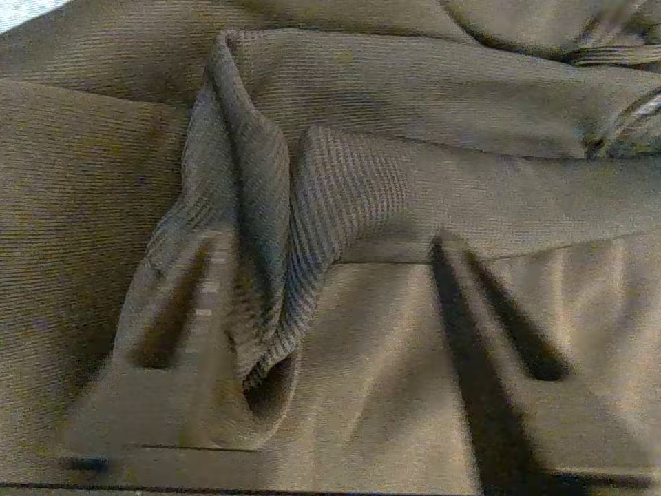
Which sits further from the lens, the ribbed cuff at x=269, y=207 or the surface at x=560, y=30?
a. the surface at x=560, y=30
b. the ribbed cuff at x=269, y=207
a

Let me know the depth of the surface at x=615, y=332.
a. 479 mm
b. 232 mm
b

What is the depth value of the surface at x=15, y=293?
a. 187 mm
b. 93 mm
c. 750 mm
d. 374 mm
b

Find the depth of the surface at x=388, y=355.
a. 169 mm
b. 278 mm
a

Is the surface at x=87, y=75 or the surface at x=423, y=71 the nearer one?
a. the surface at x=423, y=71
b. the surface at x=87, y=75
b

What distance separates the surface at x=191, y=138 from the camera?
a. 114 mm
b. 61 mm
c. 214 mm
a

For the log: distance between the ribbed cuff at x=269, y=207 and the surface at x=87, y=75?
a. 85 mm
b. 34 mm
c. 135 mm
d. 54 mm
d

